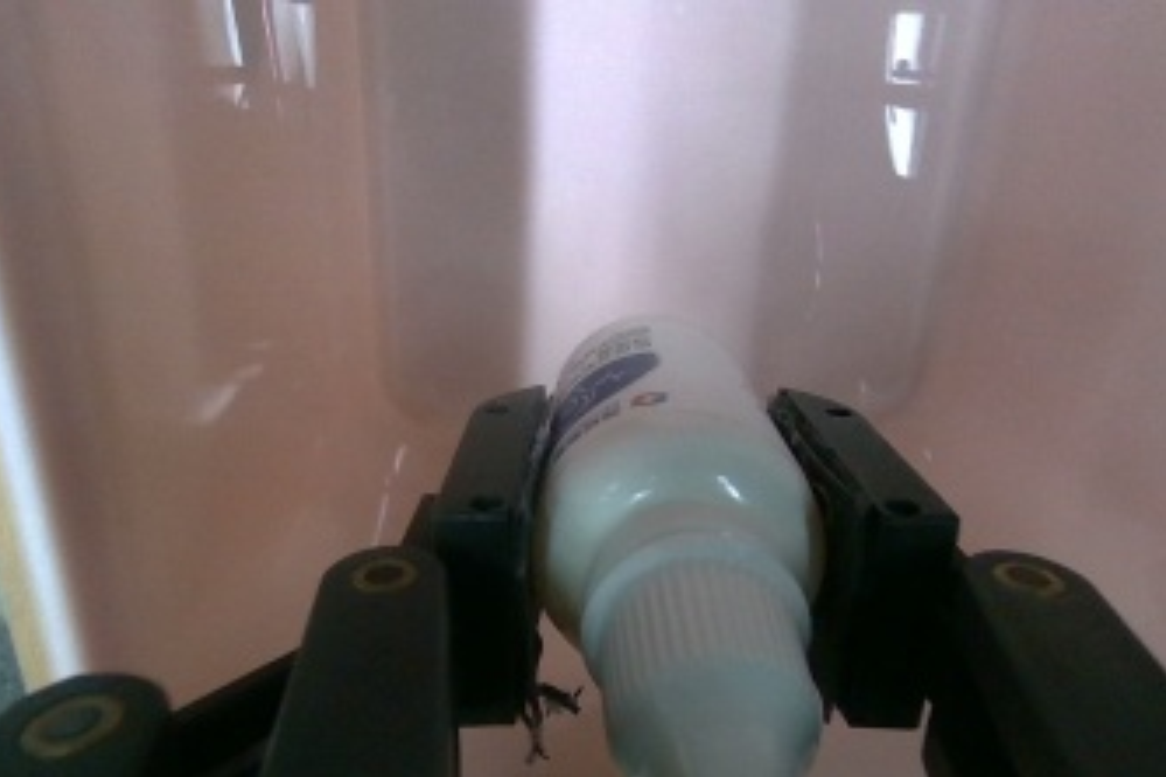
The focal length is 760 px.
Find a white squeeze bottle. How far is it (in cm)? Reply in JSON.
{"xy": [681, 533], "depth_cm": 7.1}
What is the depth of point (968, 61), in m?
0.175
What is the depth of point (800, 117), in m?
0.178
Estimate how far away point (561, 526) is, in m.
0.079
